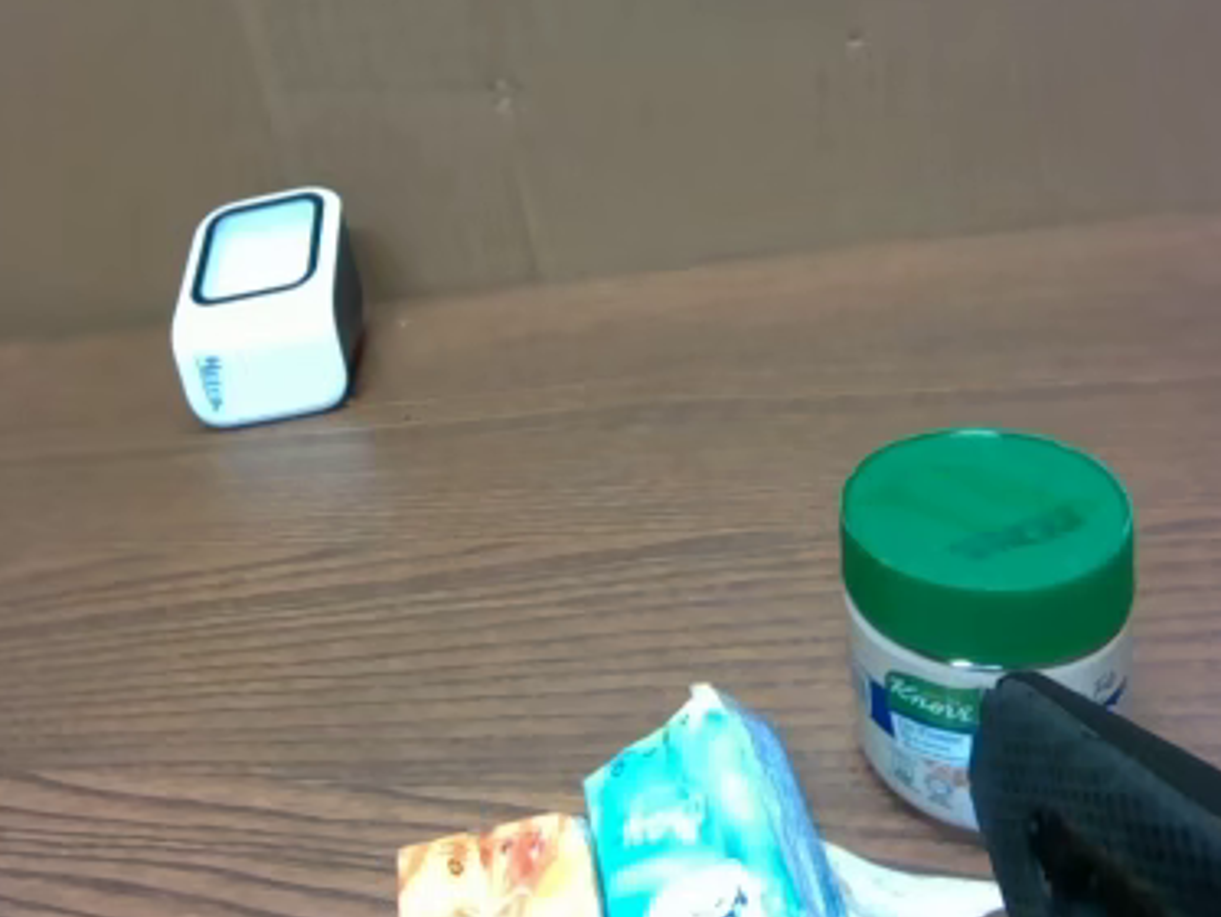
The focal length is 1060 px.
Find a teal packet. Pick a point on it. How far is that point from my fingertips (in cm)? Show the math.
Where the fingertips would meet: at (468, 720), depth ~ 9.5 cm
Teal packet: at (700, 823), depth ~ 24.1 cm
Forward = object depth - fingertip depth = 24.1 - 9.5 = 14.6 cm
Right of the fingertips ~ 5.3 cm
Down from the fingertips ~ 7.8 cm
Total distance = sqrt(forward**2 + right**2 + down**2) = sqrt(14.6**2 + 5.3**2 + 7.8**2) = 17.4 cm
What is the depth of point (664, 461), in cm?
44.2
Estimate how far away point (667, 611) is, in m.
0.36
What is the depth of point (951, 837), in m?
0.27
